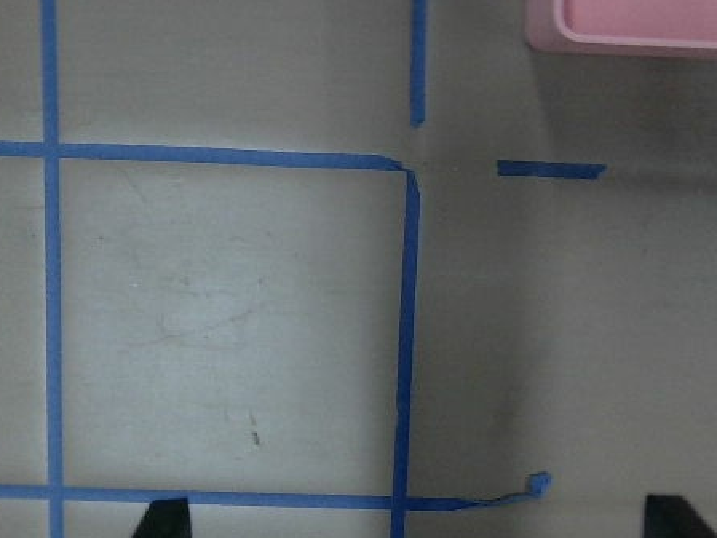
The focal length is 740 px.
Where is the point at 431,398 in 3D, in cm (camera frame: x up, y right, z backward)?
(-9.0, 5.1, -52.0)

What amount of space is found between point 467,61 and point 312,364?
23.0 centimetres

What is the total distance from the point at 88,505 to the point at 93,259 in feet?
0.573

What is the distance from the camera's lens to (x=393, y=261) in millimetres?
504

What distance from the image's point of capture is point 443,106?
48.7cm

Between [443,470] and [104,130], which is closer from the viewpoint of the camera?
[104,130]

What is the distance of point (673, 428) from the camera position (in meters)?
0.529

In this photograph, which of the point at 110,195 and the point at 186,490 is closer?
the point at 110,195

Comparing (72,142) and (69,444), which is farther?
(69,444)

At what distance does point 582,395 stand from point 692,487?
4.27 inches

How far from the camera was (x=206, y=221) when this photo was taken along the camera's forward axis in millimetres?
496

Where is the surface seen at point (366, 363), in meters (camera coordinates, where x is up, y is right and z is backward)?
(-0.065, 0.006, -0.515)

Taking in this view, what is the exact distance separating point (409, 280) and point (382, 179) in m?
0.071

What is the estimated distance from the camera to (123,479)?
524mm

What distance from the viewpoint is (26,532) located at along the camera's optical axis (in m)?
0.529

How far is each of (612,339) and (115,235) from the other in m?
0.347

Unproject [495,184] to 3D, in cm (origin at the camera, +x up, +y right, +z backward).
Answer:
(5.7, 9.3, -49.7)

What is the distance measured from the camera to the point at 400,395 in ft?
1.704

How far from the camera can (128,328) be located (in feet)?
1.662

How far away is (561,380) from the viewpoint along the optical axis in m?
0.521

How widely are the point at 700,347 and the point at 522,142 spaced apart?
0.629ft
